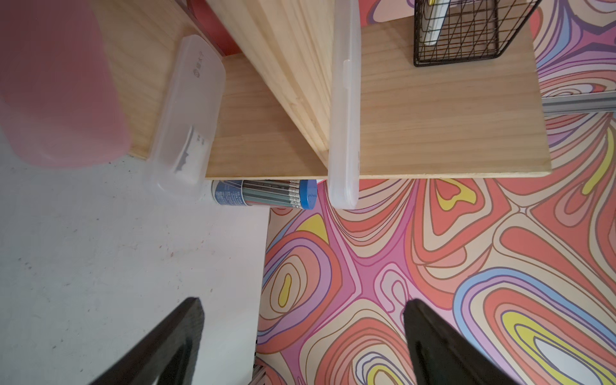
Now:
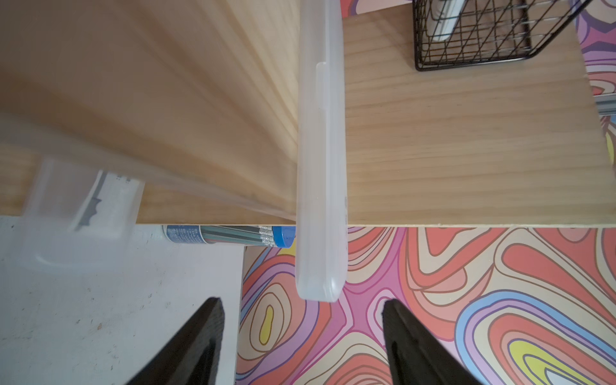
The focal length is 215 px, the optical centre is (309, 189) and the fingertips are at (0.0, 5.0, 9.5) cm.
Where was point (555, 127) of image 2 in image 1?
[509, 107]
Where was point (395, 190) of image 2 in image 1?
[394, 151]
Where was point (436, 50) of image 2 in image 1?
[428, 51]
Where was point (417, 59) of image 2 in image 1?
[415, 58]
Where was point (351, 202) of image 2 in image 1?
[362, 158]
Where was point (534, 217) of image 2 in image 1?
[490, 168]
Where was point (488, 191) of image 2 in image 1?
[459, 151]
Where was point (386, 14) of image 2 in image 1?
[394, 24]
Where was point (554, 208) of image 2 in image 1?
[503, 162]
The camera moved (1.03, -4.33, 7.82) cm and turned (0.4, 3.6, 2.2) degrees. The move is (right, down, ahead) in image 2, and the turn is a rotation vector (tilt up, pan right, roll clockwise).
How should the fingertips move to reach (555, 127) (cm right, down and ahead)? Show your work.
Same point in image 1: (509, 107)
Lens distortion: small
Without the rotation = (509, 107) rotated by (-0.4, -3.6, -2.2) degrees = (482, 106)
Shift in x = 482 - 555 = -73 px
Pixels from centre = 482 - 309 = 173 px
Depth = (focal length * move right - pixels from centre * move ahead) / shift = (215 * 1.03 - 173 * 7.82) / (-73) = (221.45 - 1352.86) / (-73) = -1131.41 / (-73) = 15.5 cm
Right of the camera: about 17.8 cm
Down from the camera: about -4.2 cm
From the fingertips = (right, down, depth) - fingertips = (17.8, -4.2, 15.5) - (0.0, 5.0, 9.5) = (17.8, -9.2, 6.0) cm
Would the fingertips close on that exact spot? no
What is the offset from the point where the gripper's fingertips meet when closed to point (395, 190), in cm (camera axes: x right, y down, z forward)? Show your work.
Same point in image 1: (394, 151)
Lens distortion: small, but non-square pixels can throw off triangulation
Depth by eye: about 17.6 cm
Right of the camera = (x - centre x) * depth / focal length = (395 - 309) * 17.6 / 215 = 7.0 cm
Down from the camera = (y - centre y) * depth / focal length = (190 - 189) * 17.6 / 215 = 0.1 cm
From the fingertips = (right, down, depth) - fingertips = (7.0, 0.1, 17.6) - (0.0, 5.0, 9.5) = (7.0, -4.9, 8.1) cm
Would the fingertips close on that exact spot? no
